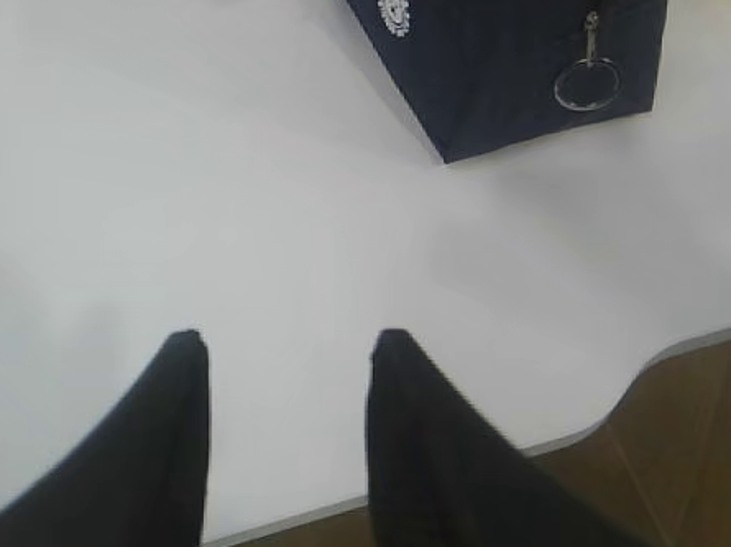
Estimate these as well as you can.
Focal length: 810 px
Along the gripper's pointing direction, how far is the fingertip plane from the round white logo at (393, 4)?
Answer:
0.333 m or so.
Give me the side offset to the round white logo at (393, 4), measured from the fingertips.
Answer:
Best guess: 0.061 m right.
